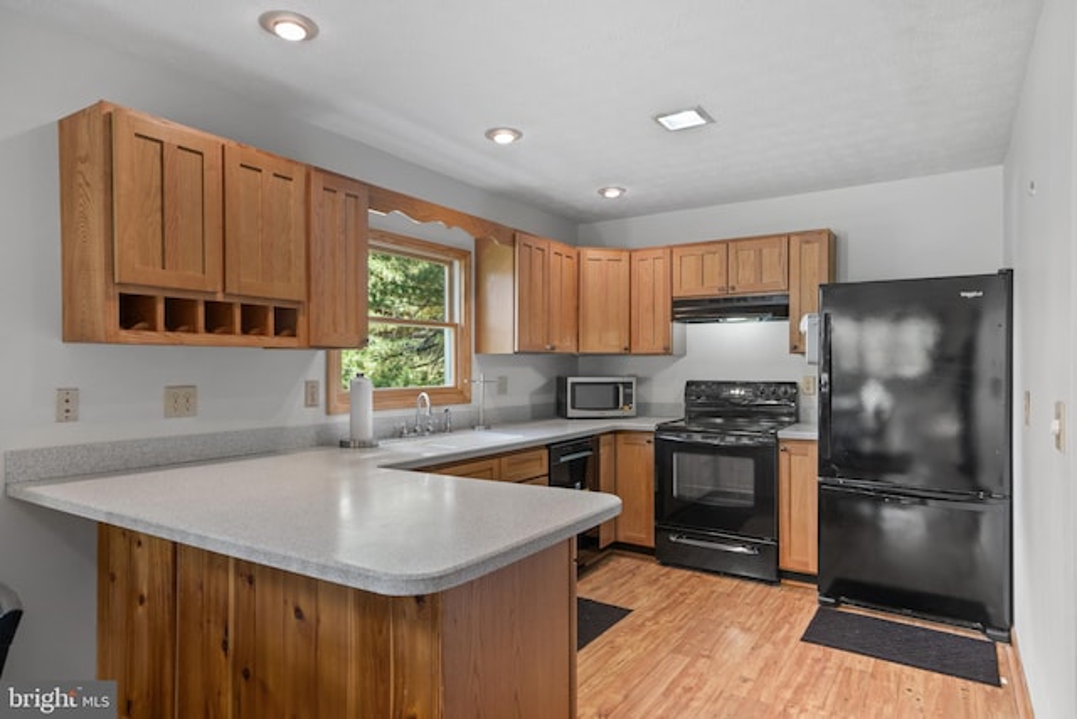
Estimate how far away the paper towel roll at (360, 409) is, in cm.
304.1
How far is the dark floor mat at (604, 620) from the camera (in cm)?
325.0
